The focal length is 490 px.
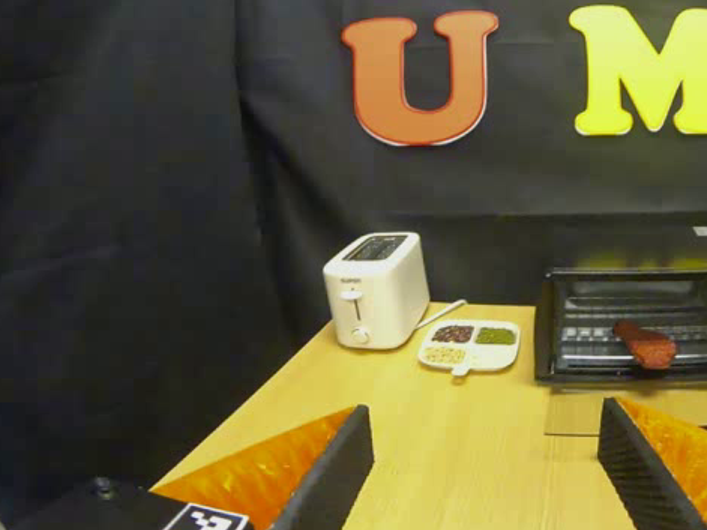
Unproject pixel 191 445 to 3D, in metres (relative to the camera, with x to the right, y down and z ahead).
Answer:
(-0.381, 0.448, 0.956)

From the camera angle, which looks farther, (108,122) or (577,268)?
(108,122)

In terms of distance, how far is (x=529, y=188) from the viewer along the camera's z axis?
84.0 cm

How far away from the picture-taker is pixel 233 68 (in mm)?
887

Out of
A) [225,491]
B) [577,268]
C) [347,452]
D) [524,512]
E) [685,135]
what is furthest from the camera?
[685,135]

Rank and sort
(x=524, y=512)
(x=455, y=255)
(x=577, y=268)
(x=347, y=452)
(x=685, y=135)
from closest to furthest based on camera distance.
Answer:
1. (x=347, y=452)
2. (x=524, y=512)
3. (x=577, y=268)
4. (x=685, y=135)
5. (x=455, y=255)

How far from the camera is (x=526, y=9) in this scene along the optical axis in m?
0.73

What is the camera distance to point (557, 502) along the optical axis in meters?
0.40

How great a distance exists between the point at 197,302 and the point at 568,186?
2.521 feet

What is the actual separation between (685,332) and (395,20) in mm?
817

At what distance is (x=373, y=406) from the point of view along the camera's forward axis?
2.050 feet

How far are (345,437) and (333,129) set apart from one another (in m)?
0.87

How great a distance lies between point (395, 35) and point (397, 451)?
31.94 inches

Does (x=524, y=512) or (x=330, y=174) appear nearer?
(x=524, y=512)

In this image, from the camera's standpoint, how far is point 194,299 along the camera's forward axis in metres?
0.93

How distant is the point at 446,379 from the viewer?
65.6 centimetres

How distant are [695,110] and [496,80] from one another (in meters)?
0.39

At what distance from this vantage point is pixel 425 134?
881 mm

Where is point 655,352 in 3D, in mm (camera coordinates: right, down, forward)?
(366, 137, 507)

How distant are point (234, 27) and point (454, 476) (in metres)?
0.97

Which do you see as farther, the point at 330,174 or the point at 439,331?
the point at 330,174

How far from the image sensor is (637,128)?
728 millimetres

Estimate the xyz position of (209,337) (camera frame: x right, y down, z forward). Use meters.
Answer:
(-0.308, 0.173, 0.971)
